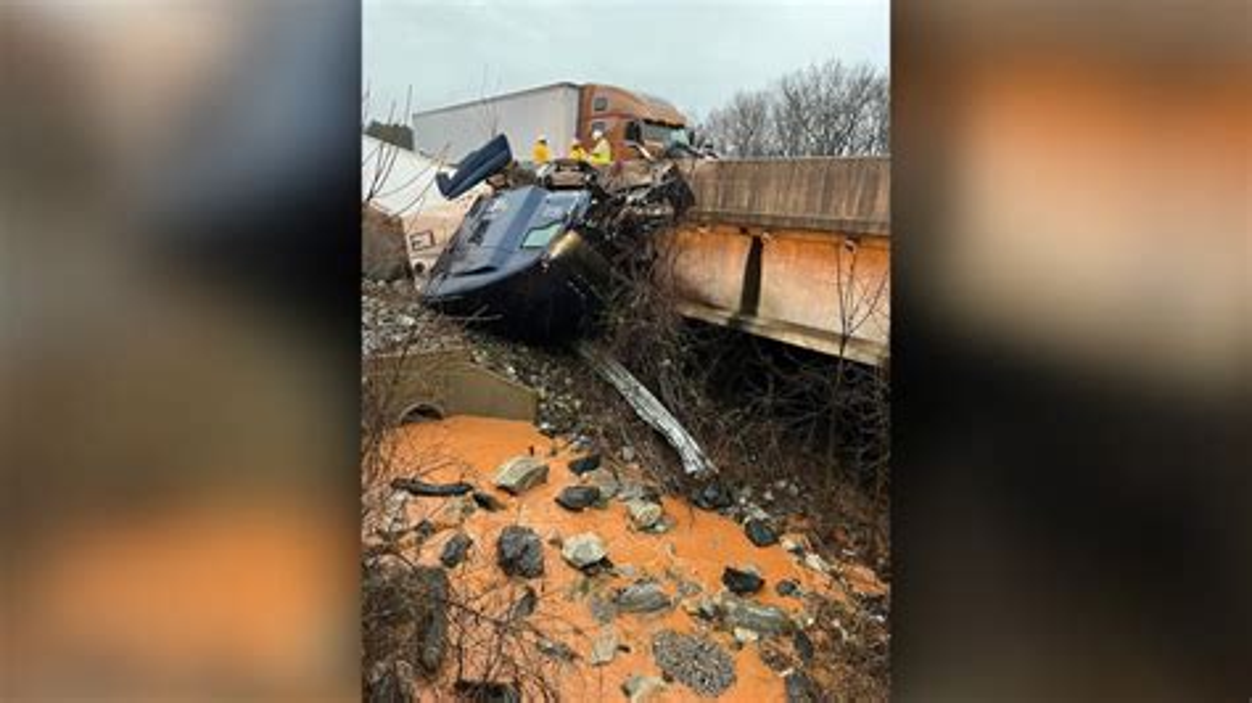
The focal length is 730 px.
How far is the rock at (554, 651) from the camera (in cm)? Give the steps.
Edge pixels: (535, 644), (577, 654)
Actual size ≈ 13.7 cm
Size in pixels = sqrt((577 - 535)^2 + (654 - 644)^2) = 43 px
Distance from the camera = focal length * actual size / size in pixels = 730 * 13.7 / 43 = 232.6 cm
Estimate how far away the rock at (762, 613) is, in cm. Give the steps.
Edge pixels: (723, 609), (794, 625)
Actual size ≈ 27.0 cm
Size in pixels = sqrt((794 - 723)^2 + (625 - 609)^2) = 73 px
Distance from the camera = focal length * actual size / size in pixels = 730 * 27.0 / 73 = 270.0 cm
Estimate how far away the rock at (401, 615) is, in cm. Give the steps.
Edge pixels: (422, 565), (422, 675)
Actual size ≈ 29.8 cm
Size in pixels = 675 - 565 = 110 px
Distance from the camera = focal length * actual size / size in pixels = 730 * 29.8 / 110 = 197.8 cm
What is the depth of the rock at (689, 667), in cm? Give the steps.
Edge pixels: (652, 643), (735, 678)
Actual size ≈ 30.8 cm
Size in pixels = sqrt((735 - 652)^2 + (678 - 643)^2) = 90 px
Distance from the camera = focal length * actual size / size in pixels = 730 * 30.8 / 90 = 249.8 cm
